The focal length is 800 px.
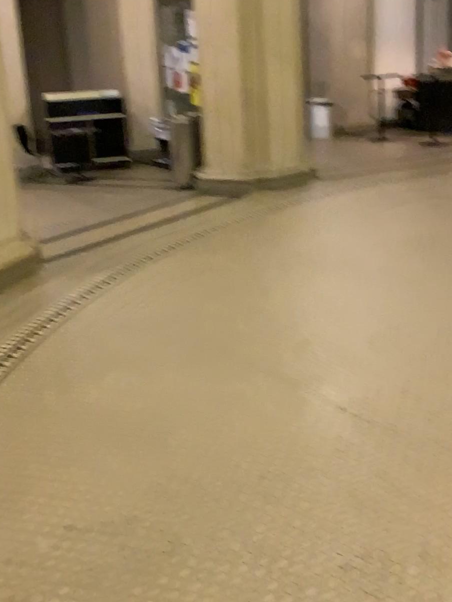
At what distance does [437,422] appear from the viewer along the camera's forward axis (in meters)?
3.32

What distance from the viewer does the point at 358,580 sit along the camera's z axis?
2400 mm

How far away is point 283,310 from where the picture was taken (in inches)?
182

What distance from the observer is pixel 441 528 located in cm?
262

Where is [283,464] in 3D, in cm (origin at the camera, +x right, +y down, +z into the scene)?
(22, 61, 307)

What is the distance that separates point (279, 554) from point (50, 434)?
4.18ft

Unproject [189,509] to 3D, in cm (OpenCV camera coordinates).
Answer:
(-13, 72, 281)

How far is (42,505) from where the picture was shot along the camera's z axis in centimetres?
288

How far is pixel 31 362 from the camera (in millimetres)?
4166

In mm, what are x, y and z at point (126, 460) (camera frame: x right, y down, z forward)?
(-391, 619, 3155)

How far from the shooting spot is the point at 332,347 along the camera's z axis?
4.13m

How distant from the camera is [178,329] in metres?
4.50

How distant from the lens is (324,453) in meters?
3.13
